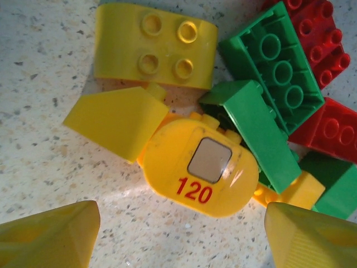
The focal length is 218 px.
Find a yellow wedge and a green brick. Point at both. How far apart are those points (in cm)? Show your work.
Yellow wedge: pixel (114, 120), depth ≈ 8.5 cm
Green brick: pixel (257, 131), depth ≈ 10.7 cm
Offset across the image ≈ 6.4 cm
Depth offset = 10.7 - 8.5 = 2.2 cm
Distance = √(offset across the image² + depth offset²) = √(6.4² + 2.2²) = 6.8 cm
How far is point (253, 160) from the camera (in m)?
0.110
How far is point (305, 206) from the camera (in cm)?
12.8
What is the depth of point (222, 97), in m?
0.107
